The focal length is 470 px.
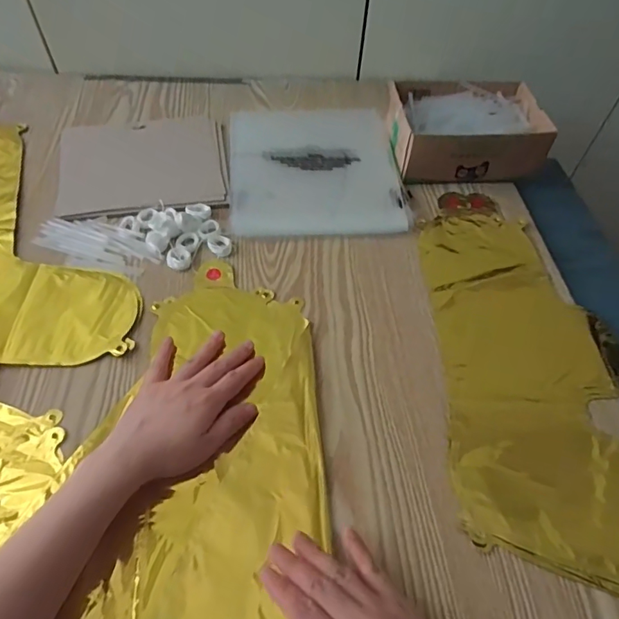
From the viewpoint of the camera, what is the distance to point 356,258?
0.533 metres

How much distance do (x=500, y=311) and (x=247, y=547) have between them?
332 mm

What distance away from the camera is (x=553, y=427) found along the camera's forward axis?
1.374 feet

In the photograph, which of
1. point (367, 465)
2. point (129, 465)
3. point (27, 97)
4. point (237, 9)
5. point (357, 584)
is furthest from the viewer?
point (237, 9)

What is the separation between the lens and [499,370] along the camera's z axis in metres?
0.453

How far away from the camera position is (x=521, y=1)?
0.862 m

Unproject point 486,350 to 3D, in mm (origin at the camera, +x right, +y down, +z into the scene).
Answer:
(175, 41, 464)

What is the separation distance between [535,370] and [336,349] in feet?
0.626

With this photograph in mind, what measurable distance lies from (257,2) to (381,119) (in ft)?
1.425

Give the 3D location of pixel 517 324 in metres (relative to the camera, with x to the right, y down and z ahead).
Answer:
(0.213, 0.015, 0.480)

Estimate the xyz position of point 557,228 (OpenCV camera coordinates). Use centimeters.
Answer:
(31.4, -10.3, 59.7)

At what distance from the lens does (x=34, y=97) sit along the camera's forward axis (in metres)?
0.686

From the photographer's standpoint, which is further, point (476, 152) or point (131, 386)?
point (476, 152)

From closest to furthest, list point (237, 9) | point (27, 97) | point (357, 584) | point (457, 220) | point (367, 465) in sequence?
1. point (357, 584)
2. point (367, 465)
3. point (457, 220)
4. point (27, 97)
5. point (237, 9)

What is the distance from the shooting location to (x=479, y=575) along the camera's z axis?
351mm

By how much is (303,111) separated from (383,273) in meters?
0.305

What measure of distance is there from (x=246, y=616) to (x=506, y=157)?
568mm

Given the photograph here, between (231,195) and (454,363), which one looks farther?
(231,195)

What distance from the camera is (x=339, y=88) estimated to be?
0.767 m

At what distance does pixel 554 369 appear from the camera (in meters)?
0.450

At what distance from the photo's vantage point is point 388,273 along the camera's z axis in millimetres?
523

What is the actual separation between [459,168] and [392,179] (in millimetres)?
86

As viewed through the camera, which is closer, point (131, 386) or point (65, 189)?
point (131, 386)
